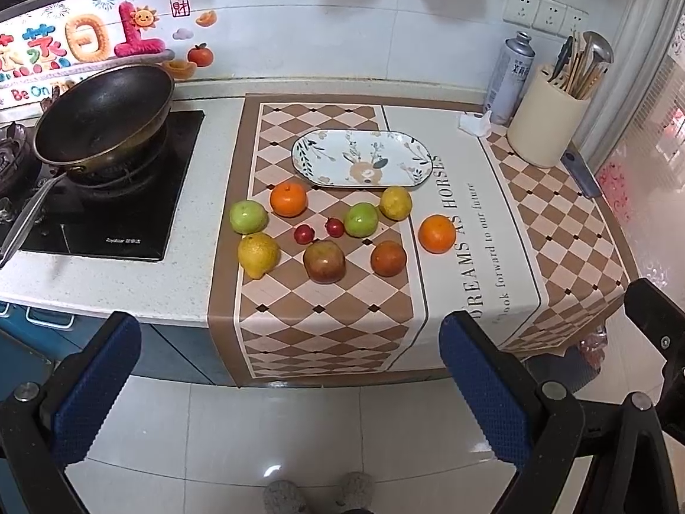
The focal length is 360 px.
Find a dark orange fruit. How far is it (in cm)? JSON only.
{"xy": [389, 259], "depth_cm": 52.5}
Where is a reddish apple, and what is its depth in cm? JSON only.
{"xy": [324, 261], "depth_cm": 51.2}
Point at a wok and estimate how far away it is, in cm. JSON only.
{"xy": [104, 116], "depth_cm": 70.6}
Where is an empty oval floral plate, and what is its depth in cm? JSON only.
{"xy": [360, 158], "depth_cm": 70.5}
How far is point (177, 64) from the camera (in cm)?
79.6
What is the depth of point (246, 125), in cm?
78.7
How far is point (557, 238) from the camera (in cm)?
58.1
